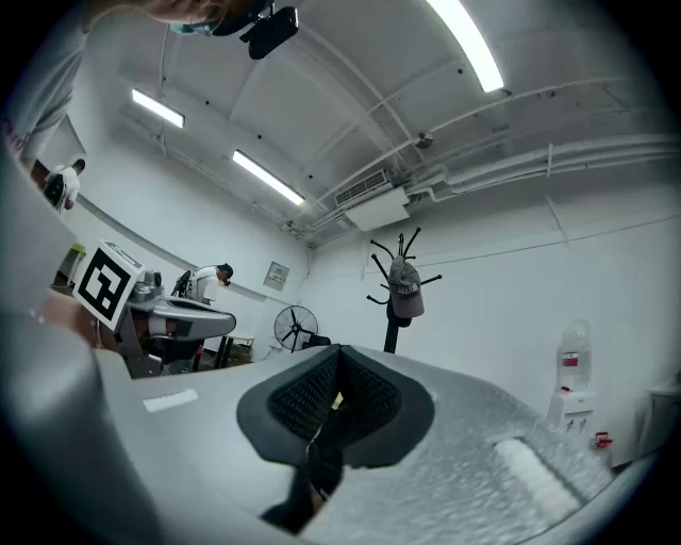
pixel of the cap	(404, 292)
3D distance between the surface at (291, 268) and the surface at (298, 293) (metres)	0.61
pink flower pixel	Not in view
